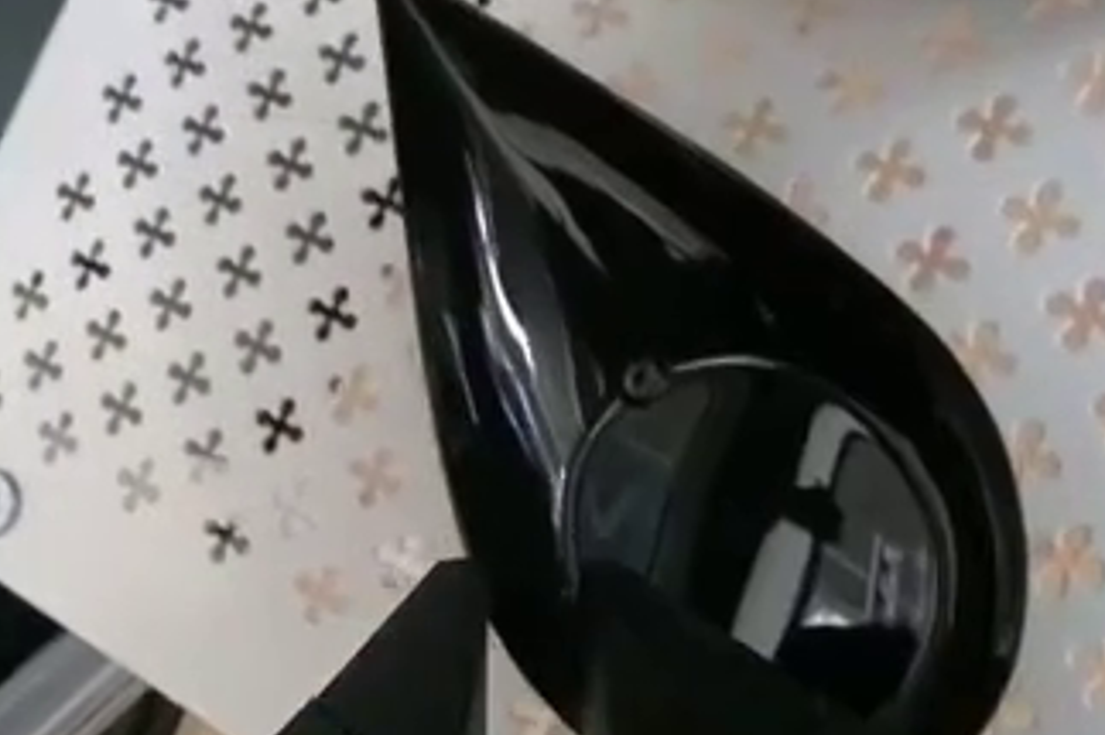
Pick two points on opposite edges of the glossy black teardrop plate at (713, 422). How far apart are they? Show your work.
True span ≈ 5.0 cm
Edge pixels: (429, 384), (921, 321)
Span in the image = √((921 − 429)² + (384 − 321)²) = 496 px
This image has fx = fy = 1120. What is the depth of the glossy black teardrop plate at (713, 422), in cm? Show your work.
Distance = focal length × true span ÷ span in the image = 1120 × 5.0 ÷ 496 = 11.3 cm
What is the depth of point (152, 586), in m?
0.149
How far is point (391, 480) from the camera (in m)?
0.139
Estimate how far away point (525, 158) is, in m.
0.116
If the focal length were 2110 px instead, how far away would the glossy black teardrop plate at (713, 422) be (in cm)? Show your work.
Distance = focal length × true span ÷ span in the image = 2110 × 5.0 ÷ 496 = 21.3 cm
